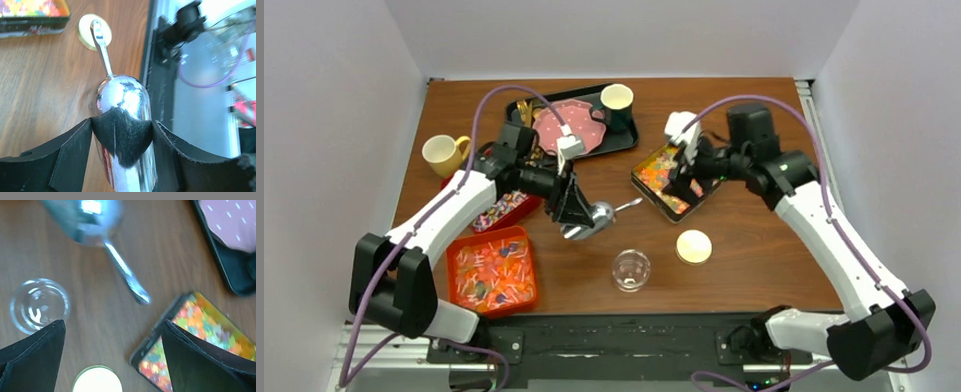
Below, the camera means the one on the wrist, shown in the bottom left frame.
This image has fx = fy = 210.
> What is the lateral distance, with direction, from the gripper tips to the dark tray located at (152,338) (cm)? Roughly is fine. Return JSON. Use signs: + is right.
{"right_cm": 7}
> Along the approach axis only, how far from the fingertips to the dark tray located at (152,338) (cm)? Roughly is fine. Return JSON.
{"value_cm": 10}
